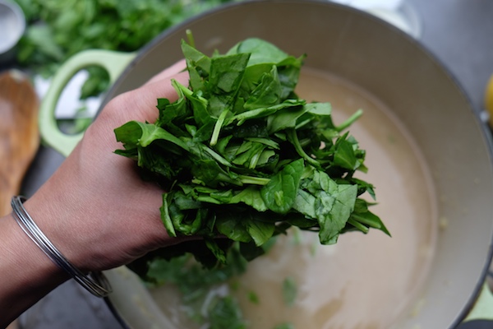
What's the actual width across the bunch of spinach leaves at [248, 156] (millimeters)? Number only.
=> 138
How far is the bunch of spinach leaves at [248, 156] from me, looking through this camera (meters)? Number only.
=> 0.34
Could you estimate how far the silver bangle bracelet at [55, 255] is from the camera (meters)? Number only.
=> 0.36
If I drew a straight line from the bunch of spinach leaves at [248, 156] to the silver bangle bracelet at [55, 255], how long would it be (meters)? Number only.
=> 0.11
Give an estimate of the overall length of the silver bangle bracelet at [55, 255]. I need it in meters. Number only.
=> 0.07
